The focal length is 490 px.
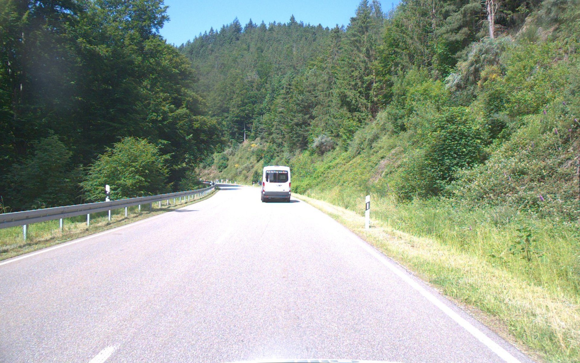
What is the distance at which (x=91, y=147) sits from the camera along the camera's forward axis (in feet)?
170

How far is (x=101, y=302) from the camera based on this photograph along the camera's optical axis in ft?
20.4

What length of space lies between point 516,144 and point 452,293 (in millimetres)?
13841

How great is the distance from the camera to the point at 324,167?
60.1 meters

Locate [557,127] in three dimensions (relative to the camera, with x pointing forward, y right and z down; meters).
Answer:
(16.10, 8.66, -1.60)

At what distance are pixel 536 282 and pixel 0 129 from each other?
147ft

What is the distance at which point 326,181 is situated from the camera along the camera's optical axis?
176 ft

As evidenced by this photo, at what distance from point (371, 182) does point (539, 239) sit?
24142 mm

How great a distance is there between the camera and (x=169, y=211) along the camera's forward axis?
24073 mm

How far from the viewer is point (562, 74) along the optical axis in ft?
62.7

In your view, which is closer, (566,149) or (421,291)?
(421,291)

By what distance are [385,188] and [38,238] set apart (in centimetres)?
1906

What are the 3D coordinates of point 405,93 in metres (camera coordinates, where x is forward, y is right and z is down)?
(44.02, 10.00, -7.26)

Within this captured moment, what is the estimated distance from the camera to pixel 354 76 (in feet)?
218

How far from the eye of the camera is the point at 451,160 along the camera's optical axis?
20242mm

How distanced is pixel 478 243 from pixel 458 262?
3.32 metres

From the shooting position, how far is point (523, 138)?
1873 cm

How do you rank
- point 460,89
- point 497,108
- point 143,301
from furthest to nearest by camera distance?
1. point 460,89
2. point 497,108
3. point 143,301

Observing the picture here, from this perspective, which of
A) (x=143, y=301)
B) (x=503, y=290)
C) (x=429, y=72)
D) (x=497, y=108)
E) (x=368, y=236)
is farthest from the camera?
(x=429, y=72)

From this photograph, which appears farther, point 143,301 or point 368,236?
point 368,236

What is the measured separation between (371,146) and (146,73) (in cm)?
3188

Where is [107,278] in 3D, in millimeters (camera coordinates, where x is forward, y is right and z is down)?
(7651, -2932, 1490)

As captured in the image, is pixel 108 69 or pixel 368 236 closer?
pixel 368 236
